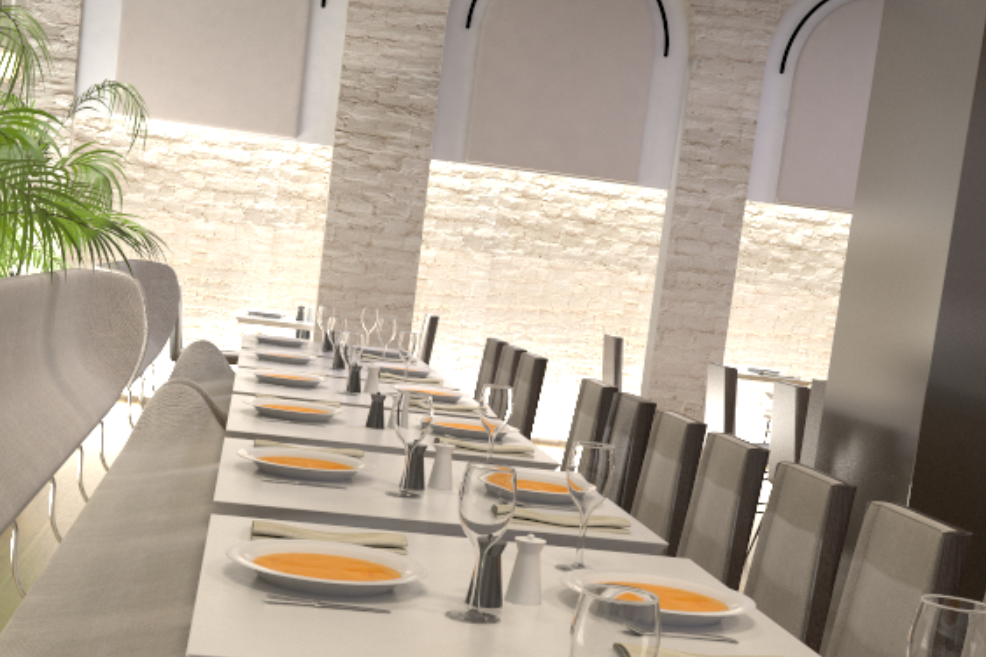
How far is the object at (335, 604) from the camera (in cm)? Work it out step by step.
Endpoints: (265, 598), (390, 610)
Actual span: about 18.4 cm
Apparent span = sqrt((390 - 265)^2 + (610 - 598)^2) = 126 px
Focal length: about 1550 px
Distance from the camera = focal length * actual span / apparent span = 1550 * 18.4 / 126 = 226.3 cm
